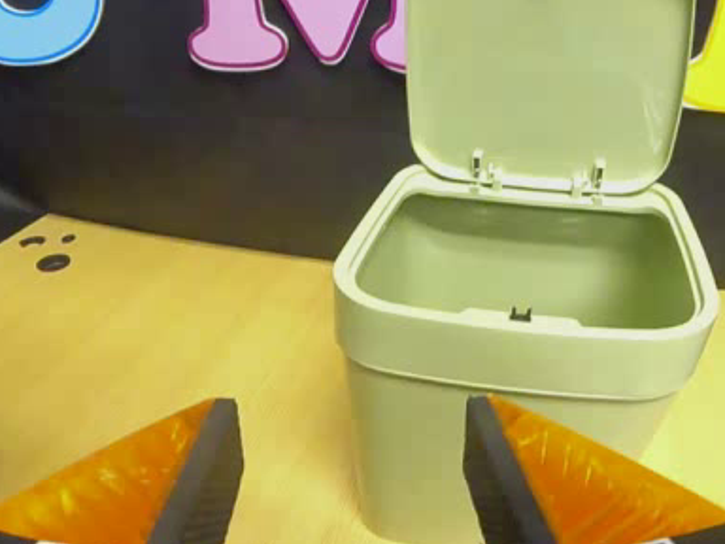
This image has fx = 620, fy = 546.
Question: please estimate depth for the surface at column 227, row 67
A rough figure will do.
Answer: 61 cm

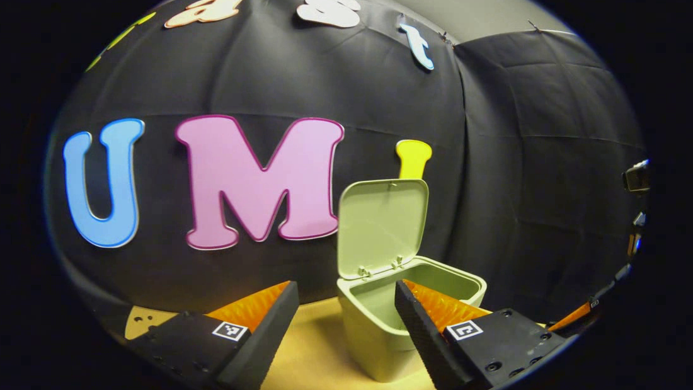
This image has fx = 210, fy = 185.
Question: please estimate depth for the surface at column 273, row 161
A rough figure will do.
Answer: 39 cm

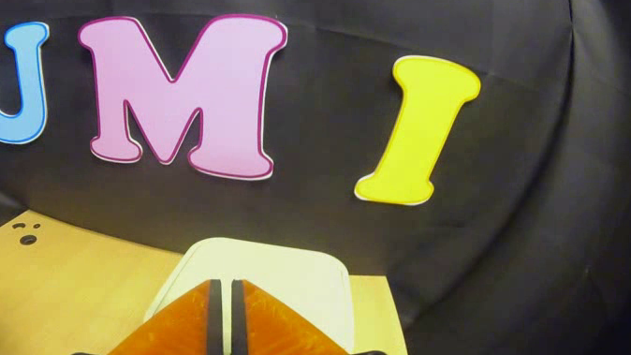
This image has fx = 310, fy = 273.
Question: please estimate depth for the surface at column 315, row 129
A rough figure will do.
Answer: 48 cm

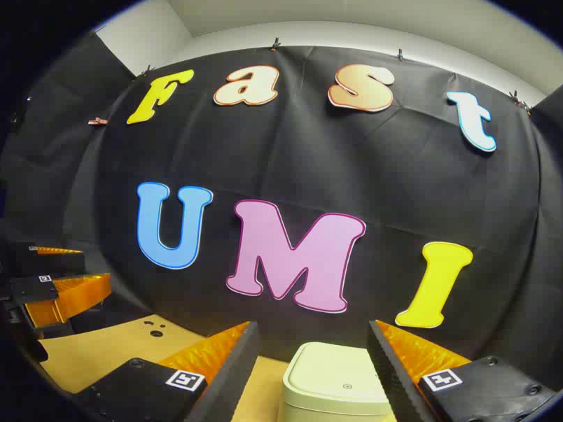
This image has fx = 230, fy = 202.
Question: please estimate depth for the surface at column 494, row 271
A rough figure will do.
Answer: 42 cm

